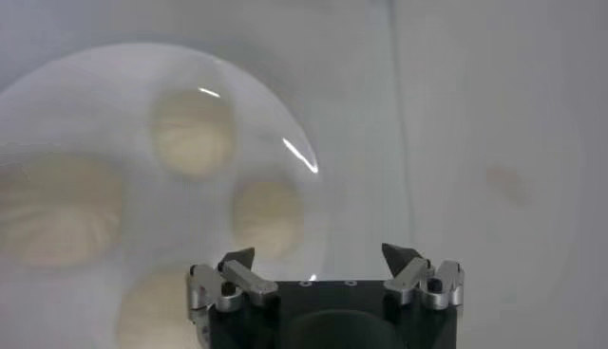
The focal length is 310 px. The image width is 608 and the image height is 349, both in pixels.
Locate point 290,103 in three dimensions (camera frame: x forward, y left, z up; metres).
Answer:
(0.393, 0.020, 0.096)

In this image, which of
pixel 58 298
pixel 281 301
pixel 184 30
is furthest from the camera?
pixel 184 30

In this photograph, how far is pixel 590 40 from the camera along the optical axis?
0.353 m

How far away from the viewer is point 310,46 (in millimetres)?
424

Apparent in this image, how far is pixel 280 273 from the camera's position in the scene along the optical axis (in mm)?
348

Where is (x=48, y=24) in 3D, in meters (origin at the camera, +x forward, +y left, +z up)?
(0.252, 0.209, 0.127)

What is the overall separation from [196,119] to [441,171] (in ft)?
1.197

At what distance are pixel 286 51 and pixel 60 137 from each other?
265mm

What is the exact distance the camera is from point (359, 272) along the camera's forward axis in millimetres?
434

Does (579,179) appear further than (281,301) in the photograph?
Yes

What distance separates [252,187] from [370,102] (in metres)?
0.252

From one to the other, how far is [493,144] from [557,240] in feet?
0.458

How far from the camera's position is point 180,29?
0.318m

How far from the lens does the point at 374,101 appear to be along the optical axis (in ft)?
1.624

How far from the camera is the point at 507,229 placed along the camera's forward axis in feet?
1.342

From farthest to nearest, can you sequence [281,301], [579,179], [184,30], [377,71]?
[377,71], [579,179], [184,30], [281,301]

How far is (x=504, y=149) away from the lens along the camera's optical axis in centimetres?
41.4

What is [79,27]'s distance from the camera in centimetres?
26.4

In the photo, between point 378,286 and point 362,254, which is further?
point 362,254

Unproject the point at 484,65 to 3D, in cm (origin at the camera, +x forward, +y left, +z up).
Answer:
(43.6, -25.1, 16.1)

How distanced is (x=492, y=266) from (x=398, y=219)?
14.2cm

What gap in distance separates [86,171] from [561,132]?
0.496 meters

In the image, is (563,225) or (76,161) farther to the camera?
(563,225)
